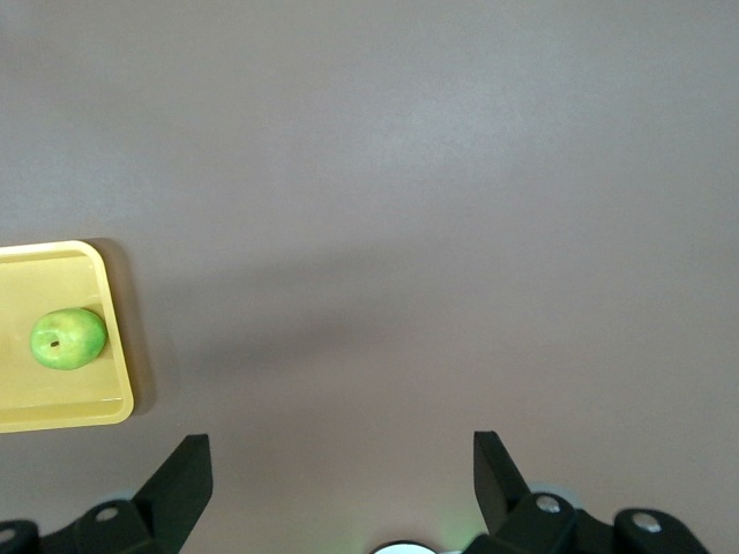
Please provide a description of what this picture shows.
A green apple rests in a yellow tray at the left of a plain grey surface, with the black fingers of a gripper visible along the bottom edge.

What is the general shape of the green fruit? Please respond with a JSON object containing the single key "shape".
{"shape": "round"}

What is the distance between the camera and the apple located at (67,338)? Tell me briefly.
56.9 cm, roughly.

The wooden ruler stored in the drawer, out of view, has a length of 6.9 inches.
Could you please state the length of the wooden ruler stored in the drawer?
The wooden ruler has a length of 6.9 inches.

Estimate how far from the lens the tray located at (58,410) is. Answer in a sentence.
The camera is 65.1 cm from the tray located at (58,410).

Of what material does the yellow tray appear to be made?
Smooth plastic

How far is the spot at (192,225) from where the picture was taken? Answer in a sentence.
That's 60.1 cm.

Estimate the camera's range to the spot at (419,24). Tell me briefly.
Depth: 53.9 cm.

